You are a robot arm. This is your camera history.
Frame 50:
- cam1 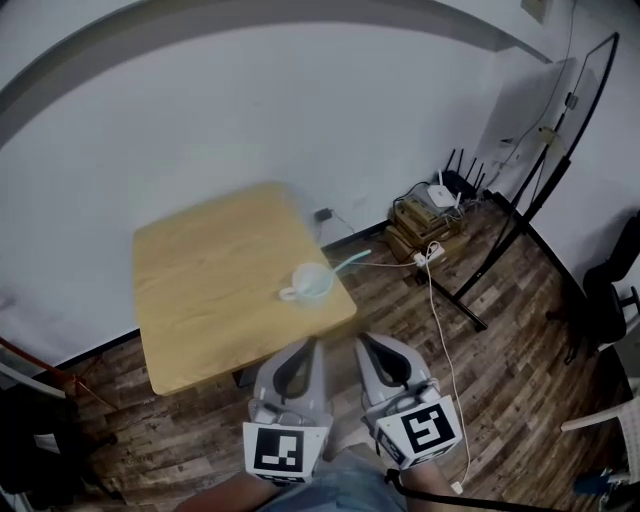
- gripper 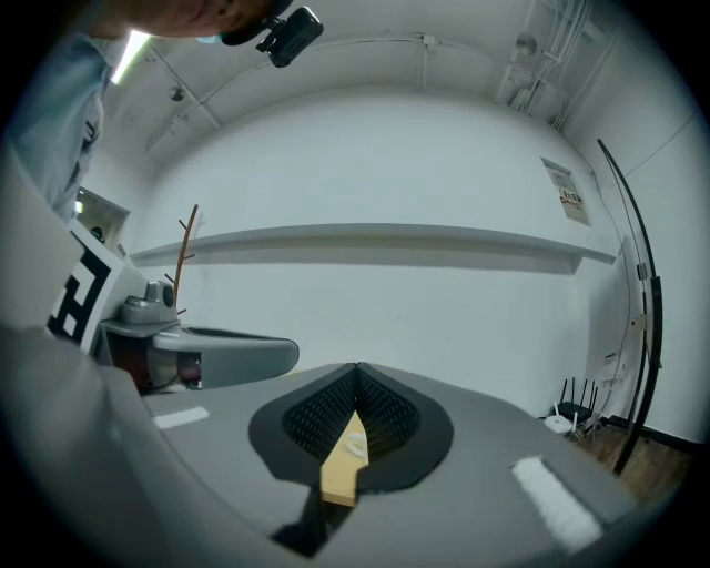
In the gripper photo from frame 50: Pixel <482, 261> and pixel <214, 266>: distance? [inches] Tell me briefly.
The real-world distance between pixel <482, 261> and pixel <214, 266> is approximately 67.6 in.
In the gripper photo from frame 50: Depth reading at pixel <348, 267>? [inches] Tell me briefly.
The camera sees pixel <348, 267> at a depth of 34.2 in.
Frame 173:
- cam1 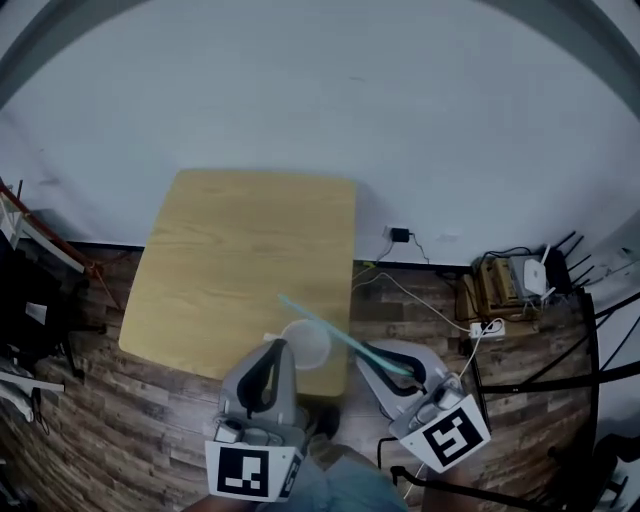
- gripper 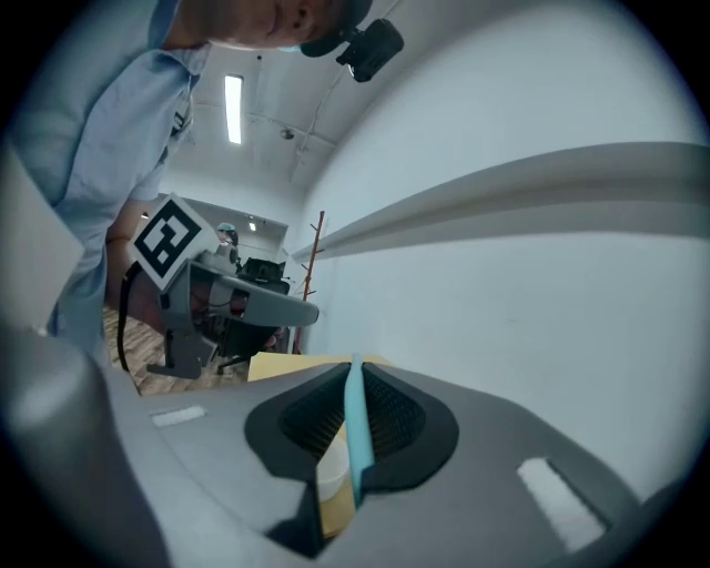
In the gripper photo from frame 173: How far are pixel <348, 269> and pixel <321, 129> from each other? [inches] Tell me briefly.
The real-world distance between pixel <348, 269> and pixel <321, 129> is approximately 89.4 in.
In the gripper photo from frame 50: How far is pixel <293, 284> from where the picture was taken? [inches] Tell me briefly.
From the lens, pixel <293, 284> is about 35.1 in away.
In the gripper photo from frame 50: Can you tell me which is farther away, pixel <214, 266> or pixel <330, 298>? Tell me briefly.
Of the two, pixel <214, 266> and pixel <330, 298>, the farther is pixel <214, 266>.
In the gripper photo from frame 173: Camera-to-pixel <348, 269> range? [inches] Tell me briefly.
Seen from the camera, pixel <348, 269> lies at a depth of 49.9 in.
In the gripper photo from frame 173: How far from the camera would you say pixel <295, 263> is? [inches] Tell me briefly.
Pixel <295, 263> sits 117.7 in from the camera.
